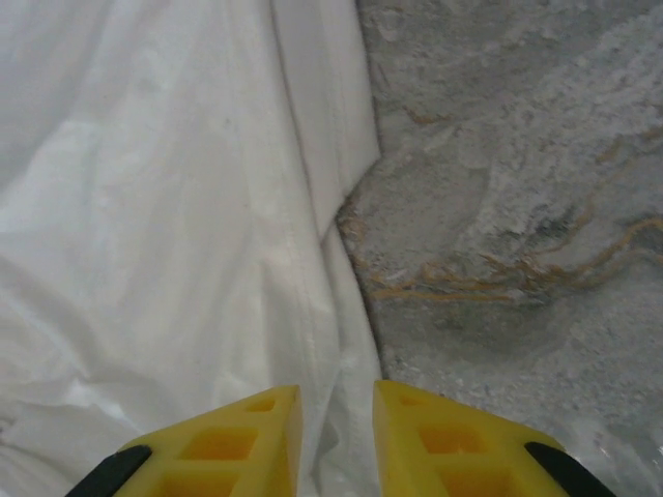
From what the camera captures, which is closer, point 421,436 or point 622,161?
point 421,436

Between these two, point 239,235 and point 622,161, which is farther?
point 239,235

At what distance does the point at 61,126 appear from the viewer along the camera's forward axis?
10.21 inches

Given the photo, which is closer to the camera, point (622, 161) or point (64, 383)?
point (622, 161)

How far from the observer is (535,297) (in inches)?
5.92

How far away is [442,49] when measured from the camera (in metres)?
0.157

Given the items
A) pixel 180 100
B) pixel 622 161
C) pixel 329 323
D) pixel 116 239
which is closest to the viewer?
pixel 622 161

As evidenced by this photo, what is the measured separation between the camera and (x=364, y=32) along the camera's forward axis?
0.558ft

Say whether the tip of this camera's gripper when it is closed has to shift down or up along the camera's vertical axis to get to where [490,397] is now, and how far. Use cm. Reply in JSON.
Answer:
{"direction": "down", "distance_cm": 2.4}

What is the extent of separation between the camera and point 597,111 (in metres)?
0.137

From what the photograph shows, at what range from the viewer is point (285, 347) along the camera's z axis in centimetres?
19.9

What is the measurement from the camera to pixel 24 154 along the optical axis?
10.95 inches

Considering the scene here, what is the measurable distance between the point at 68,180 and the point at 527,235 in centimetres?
27.1

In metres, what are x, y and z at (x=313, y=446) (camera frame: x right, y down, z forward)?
(-0.010, 0.096, 0.196)

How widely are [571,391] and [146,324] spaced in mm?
219

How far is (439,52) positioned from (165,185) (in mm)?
157

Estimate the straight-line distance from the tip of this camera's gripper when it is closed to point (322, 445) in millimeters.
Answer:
117

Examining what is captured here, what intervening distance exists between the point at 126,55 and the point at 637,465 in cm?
30.6

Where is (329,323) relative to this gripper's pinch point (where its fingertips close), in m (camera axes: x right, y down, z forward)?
(-0.002, -0.001, 0.093)

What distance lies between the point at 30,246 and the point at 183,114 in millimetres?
167

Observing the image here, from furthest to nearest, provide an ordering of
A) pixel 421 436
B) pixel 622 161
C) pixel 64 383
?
pixel 64 383, pixel 622 161, pixel 421 436

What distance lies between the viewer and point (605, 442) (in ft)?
0.474

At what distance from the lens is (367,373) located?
0.590 feet

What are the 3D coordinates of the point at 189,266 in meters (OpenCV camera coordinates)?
(-0.079, 0.010, 0.222)

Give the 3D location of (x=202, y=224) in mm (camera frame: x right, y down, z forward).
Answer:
(-69, -13, 215)

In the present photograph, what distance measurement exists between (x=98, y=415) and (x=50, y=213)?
5.49 inches

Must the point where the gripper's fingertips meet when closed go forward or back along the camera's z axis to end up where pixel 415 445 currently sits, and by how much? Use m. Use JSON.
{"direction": "back", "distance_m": 0.029}
